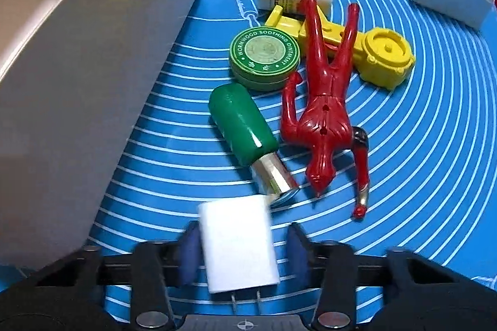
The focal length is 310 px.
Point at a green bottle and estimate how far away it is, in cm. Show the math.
Pixel: (237, 116)
Edge pixels: (234, 154), (272, 132)
Size in pixels = sqrt((272 - 234)^2 + (154 - 132)^2) = 44 px
Physical size ≈ 2.4 cm
Depth = focal length * physical size / size in pixels = 310 * 2.4 / 44 = 16.9 cm
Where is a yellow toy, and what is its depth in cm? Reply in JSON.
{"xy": [383, 60], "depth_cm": 19.6}
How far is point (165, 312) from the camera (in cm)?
6.0
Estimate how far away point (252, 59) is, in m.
0.201
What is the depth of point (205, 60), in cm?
22.6
